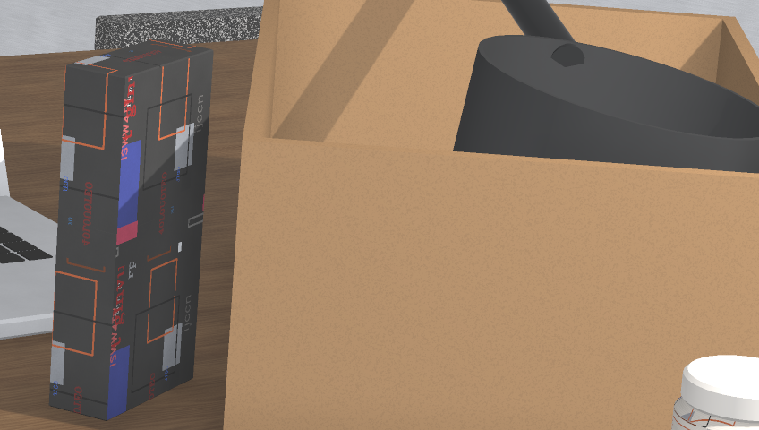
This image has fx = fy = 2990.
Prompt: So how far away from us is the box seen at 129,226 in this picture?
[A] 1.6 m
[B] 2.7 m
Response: [A]

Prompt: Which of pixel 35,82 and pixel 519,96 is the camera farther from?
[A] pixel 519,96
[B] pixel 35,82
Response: [B]

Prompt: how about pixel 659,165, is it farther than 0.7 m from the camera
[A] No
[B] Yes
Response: [B]

